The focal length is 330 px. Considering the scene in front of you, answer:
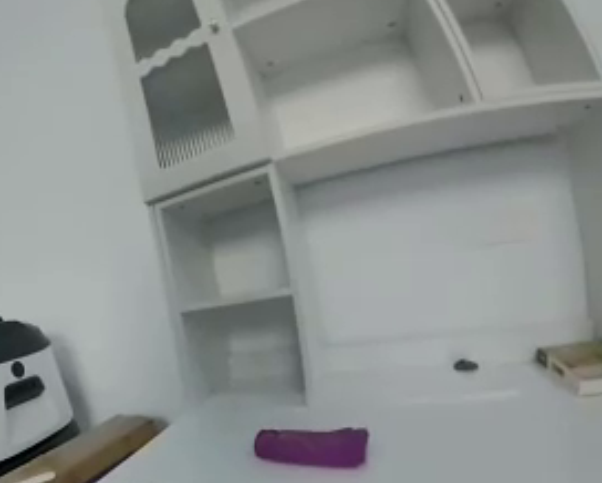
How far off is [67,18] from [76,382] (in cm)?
147.2

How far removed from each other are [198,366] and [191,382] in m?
0.05

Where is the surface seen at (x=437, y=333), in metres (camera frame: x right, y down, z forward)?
(0.331, 0.201, 0.826)

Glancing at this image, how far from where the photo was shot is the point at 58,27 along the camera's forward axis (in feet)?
3.47

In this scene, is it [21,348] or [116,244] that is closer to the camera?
[21,348]

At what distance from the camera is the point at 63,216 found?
1012 millimetres

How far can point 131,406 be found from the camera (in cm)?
91.9

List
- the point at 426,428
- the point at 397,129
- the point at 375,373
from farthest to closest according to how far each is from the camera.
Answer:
1. the point at 375,373
2. the point at 397,129
3. the point at 426,428

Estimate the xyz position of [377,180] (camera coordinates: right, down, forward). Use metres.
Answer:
(0.184, -0.145, 0.876)

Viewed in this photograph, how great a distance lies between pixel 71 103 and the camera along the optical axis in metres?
1.03

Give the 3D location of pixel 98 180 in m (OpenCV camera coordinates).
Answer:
(-0.642, -0.234, 0.988)

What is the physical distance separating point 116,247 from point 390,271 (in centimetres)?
79.7

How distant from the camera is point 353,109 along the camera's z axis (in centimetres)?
87.9

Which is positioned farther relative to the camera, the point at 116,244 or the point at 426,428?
the point at 116,244

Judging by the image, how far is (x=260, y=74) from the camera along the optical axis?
861 mm

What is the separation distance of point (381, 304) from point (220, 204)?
0.45 metres

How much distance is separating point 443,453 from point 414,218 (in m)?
0.53

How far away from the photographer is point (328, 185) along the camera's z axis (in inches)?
35.17

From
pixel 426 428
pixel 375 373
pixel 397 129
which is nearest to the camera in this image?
pixel 426 428

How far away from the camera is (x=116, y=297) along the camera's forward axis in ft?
3.13

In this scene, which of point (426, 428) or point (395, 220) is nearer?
point (426, 428)

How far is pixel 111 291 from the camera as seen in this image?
3.147 feet

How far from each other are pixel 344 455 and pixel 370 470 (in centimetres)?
4.2
